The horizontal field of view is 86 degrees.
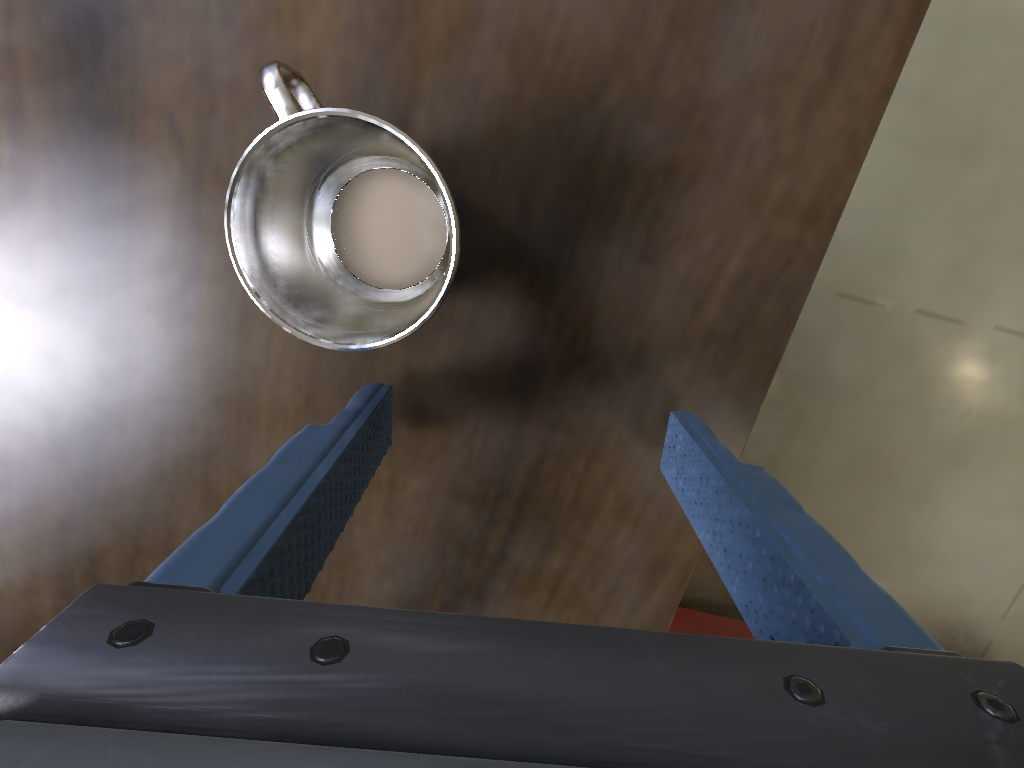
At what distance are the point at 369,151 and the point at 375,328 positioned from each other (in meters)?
0.060

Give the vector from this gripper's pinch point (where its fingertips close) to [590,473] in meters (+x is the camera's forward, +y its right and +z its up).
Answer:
(0.017, 0.026, -0.020)

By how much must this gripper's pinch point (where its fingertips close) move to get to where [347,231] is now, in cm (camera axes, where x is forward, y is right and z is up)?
(-1.2, -6.5, 7.1)

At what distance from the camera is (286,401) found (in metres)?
0.216

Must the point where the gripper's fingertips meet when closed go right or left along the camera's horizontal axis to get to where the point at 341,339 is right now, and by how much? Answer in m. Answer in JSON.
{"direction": "left", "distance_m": 0.055}

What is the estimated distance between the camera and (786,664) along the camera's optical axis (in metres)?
0.072

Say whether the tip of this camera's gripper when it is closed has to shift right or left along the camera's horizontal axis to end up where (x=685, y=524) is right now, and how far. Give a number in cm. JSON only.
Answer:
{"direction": "right", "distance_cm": 6.6}

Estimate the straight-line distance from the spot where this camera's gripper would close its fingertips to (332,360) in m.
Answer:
0.080

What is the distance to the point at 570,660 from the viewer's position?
6.9cm

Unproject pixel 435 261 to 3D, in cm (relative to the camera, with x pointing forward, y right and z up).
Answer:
(19.8, -2.8, 4.4)

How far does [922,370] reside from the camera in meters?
0.657

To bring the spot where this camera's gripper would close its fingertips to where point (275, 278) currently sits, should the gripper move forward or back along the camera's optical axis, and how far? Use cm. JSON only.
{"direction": "back", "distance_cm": 4.9}

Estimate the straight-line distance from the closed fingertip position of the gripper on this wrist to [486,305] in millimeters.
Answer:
48

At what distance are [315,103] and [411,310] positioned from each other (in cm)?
6.6

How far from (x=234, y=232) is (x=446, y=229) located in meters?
0.072

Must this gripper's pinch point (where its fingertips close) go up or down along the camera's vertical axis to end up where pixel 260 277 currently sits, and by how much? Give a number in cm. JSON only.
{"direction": "up", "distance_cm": 4.6}

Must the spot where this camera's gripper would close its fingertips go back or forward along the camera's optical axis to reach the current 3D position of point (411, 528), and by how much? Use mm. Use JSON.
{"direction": "forward", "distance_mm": 25}

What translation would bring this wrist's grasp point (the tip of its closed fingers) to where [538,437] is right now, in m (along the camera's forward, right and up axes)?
(0.012, 0.004, -0.005)

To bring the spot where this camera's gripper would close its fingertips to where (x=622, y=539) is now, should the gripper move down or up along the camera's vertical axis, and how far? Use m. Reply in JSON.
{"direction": "down", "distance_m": 0.050}

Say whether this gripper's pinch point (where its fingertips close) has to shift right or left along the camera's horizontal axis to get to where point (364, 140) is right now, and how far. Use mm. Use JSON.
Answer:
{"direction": "left", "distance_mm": 49}
